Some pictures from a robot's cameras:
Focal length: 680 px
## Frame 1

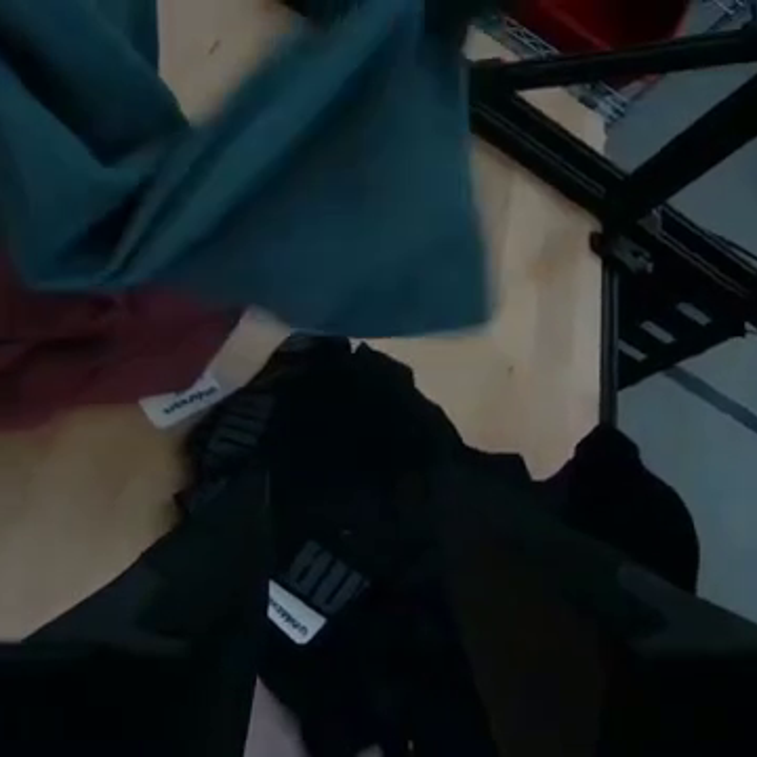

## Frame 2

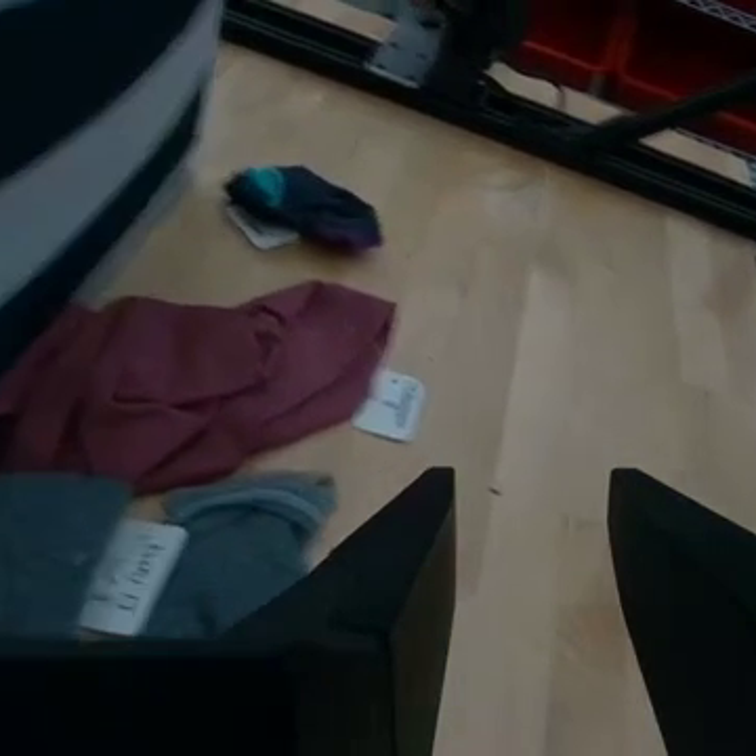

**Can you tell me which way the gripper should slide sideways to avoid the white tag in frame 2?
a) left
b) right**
b

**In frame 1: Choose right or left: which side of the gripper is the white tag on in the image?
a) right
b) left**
b

